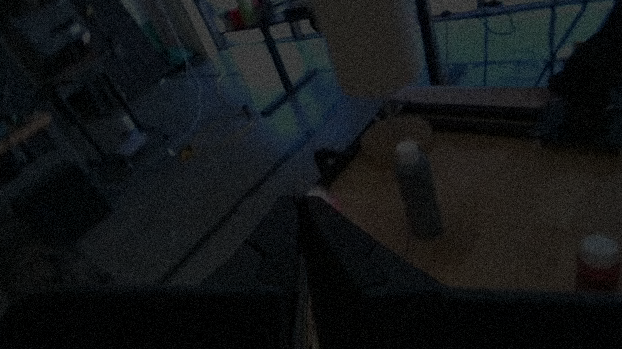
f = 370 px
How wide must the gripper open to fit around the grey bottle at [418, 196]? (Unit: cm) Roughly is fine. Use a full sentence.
Width-wise, the grey bottle at [418, 196] comes in at 5 cm.
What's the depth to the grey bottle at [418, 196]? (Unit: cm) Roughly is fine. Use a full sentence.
The grey bottle at [418, 196] is at a depth of 51 cm.
